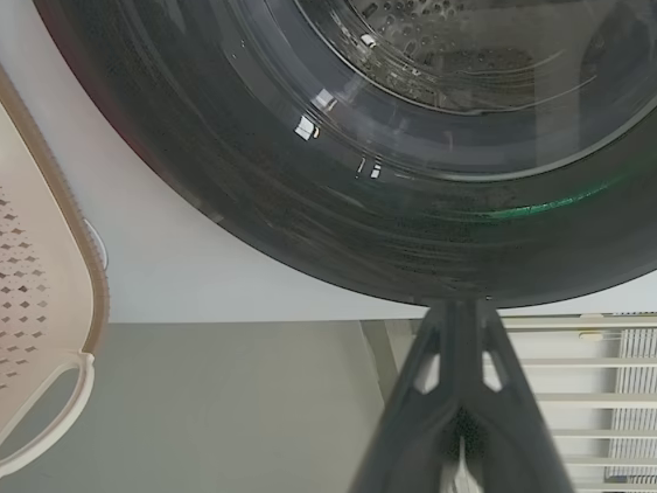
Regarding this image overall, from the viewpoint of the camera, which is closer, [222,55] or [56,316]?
[222,55]

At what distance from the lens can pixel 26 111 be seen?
1.480 ft

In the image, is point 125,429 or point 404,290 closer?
point 404,290

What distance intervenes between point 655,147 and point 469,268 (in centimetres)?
15.2

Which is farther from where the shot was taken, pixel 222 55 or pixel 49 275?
pixel 49 275

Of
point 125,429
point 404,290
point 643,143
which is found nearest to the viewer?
point 643,143

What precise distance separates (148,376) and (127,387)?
40mm

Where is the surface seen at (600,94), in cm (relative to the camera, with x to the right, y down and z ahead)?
(17.2, -9.7, 33.3)

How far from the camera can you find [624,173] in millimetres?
341

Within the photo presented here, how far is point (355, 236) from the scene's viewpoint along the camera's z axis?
41.0 cm

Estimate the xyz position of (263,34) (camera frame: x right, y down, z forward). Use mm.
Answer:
(-42, -141, 390)

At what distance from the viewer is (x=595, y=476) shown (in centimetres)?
182.2

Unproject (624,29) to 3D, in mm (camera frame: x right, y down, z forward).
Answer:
(174, -129, 304)

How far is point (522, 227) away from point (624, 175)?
7.8 centimetres

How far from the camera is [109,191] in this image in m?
0.488

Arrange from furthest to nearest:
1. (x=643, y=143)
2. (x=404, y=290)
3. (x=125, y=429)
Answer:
(x=125, y=429)
(x=404, y=290)
(x=643, y=143)

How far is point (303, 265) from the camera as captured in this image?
43.1 cm

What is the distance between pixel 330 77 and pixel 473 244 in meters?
0.154

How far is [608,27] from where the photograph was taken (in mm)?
309

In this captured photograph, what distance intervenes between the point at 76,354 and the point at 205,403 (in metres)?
0.468

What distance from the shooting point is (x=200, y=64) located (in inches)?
14.38

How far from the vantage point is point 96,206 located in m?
0.502

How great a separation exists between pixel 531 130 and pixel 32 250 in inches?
15.72
